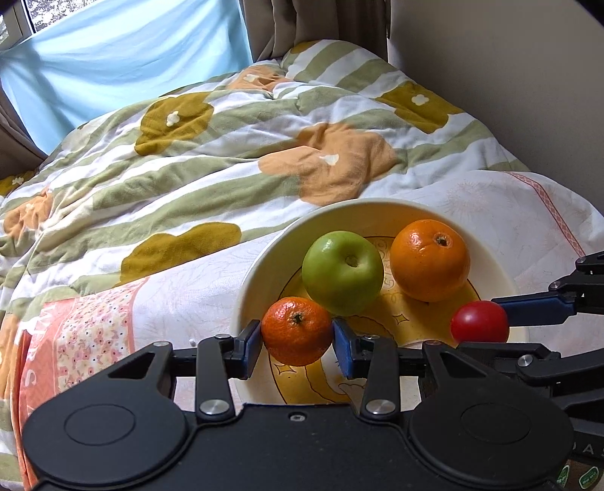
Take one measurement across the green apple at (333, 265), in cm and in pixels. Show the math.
Physical size ≈ 5.0 cm
Opposite edges: (309, 248), (376, 295)
Size in pixels = √((376 - 309)² + (295 - 248)²) = 82 px
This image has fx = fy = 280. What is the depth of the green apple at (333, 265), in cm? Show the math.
Depth = focal length · physical size / size in pixels = 280 · 5.0 / 82 = 17.1 cm
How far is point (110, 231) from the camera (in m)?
0.533
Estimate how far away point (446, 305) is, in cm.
18.4
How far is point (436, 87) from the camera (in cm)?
84.6
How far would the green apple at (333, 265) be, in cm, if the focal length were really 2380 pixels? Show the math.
Depth = focal length · physical size / size in pixels = 2380 · 5.0 / 82 = 145.1 cm
